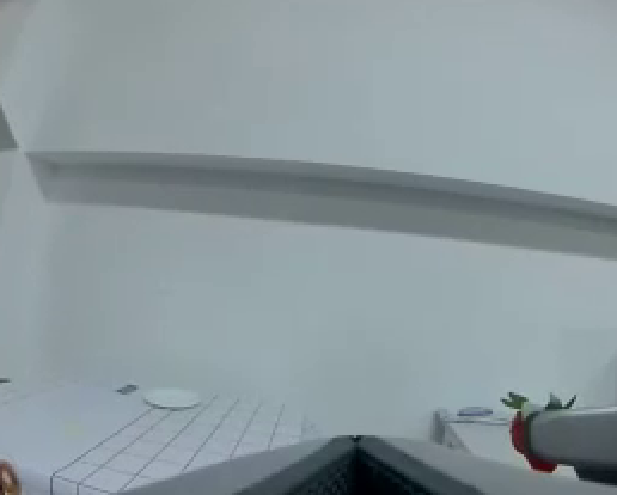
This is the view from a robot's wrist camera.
Relative to the camera, the small white plate at (173, 400) sits at a depth of 0.920 meters.
From where the picture was taken, pixel (130, 455) is about 0.586 meters away.
Measured point to point, pixel (94, 338) and the small white plate at (173, 400) are 0.506 meters apart.
From the viewpoint of this photo, pixel (149, 8) is 1.230 meters away.
Measured from the camera, pixel (369, 362) is 1.101 meters away.
In camera coordinates, pixel (204, 280) has a depth of 1.198 meters.
